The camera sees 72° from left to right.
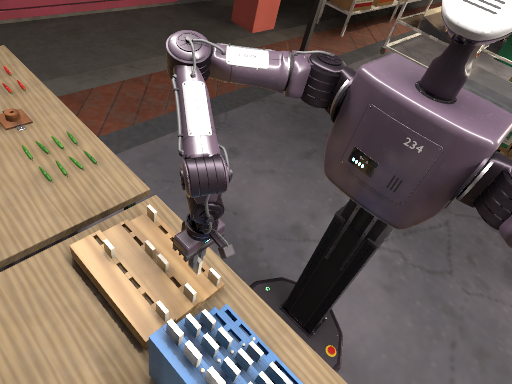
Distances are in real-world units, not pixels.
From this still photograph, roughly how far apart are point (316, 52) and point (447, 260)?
212.8 cm

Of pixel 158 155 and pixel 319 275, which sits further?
pixel 158 155

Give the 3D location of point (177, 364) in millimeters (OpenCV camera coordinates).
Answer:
(-141, 310, 638)

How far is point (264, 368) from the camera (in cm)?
79.6

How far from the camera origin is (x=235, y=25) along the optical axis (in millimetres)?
4411

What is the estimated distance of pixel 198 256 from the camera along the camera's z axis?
84.4 cm

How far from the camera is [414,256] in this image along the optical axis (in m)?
2.338

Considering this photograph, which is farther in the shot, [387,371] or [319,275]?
[387,371]

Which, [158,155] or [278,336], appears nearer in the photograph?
[278,336]

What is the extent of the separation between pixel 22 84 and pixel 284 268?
1.540 meters

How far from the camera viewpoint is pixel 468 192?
0.664m

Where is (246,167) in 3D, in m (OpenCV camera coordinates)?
(-0.070, -0.179, 2.598)

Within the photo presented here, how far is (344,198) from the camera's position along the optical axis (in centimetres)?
259.0

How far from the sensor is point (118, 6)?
12.824ft

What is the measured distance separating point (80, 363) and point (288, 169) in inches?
81.58

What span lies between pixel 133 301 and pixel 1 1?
3554mm

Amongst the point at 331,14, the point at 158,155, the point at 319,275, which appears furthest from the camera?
the point at 331,14

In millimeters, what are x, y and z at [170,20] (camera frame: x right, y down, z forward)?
(-989, -1983, 4102)

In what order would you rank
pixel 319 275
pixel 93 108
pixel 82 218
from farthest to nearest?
1. pixel 93 108
2. pixel 319 275
3. pixel 82 218

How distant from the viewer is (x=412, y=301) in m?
2.084

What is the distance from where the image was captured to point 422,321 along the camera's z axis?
6.571 ft

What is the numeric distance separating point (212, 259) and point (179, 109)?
51.3cm

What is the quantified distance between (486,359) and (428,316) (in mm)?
343
